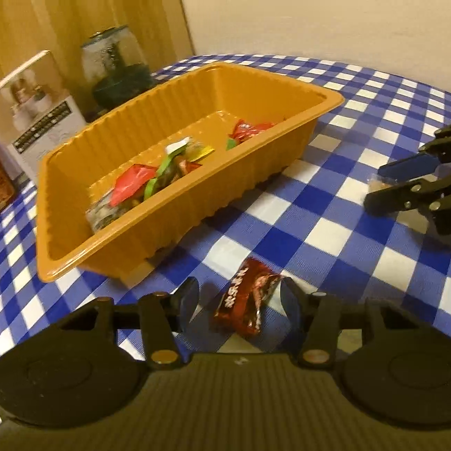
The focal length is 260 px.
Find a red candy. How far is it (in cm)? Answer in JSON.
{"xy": [246, 303], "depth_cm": 15.1}
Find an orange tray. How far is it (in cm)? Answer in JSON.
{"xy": [191, 212], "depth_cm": 19.5}
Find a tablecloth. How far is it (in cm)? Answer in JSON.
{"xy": [334, 229], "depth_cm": 19.0}
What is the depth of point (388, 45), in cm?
34.4
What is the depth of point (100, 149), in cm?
28.0
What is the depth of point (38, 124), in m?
0.29
